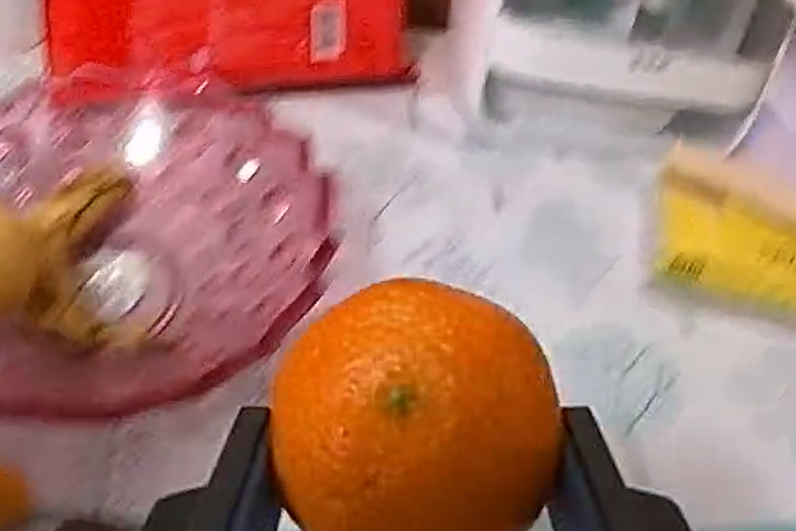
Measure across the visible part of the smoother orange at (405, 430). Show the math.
Real span ≈ 4.2 cm
Opposite edges: (269, 430), (561, 430)
Span in pixels = 561 - 269 = 292 px
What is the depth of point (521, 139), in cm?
61.9
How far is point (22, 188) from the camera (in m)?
0.46
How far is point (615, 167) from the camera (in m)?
0.62
